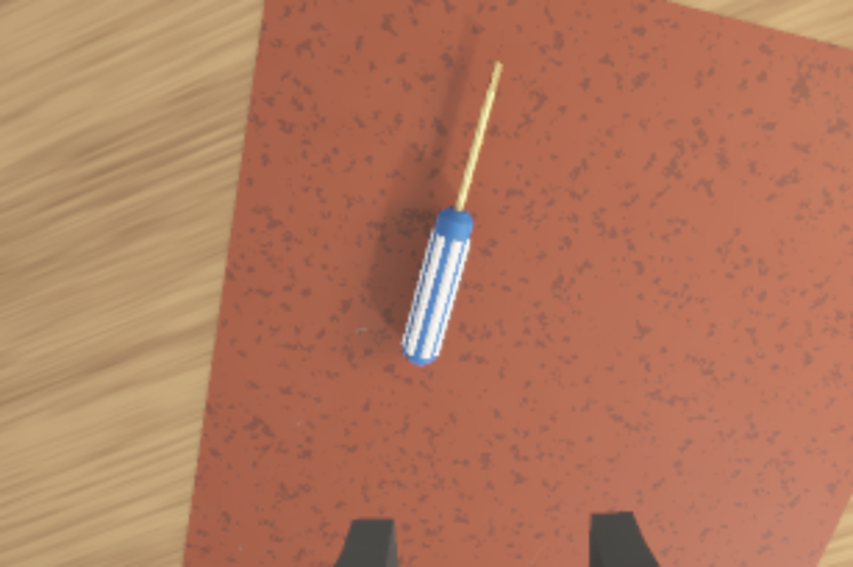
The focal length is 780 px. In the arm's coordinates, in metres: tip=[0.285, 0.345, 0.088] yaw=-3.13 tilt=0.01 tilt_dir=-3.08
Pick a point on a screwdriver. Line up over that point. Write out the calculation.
Screwdriver: at (445, 257)
Spot straight below the gripper: (476, 230)
Gap right in the picture: about -0.011 m
Gap up in the picture: about -0.006 m
Picture right, in the arm's axes = (cos(yaw), sin(yaw)) = (cos(-3.13), sin(-3.13)) = (-1.000, -0.012)
Picture up, in the arm's axes = (-sin(yaw), cos(yaw)) = (0.012, -1.000)
Move = gap right * picture right + gap up * picture up = -0.011 * (-1.000, -0.012) + (-0.006) * (0.012, -1.000) = (0.011, 0.006) m
Goal = tip + move = (0.285, 0.345) + (0.011, 0.006) = (0.296, 0.351) m
Length of the move = sqrt(0.011^2 + 0.006^2) = 0.013 m
Lined up before the move (within 0.02 m)? 0.013 < 0.02, so yes
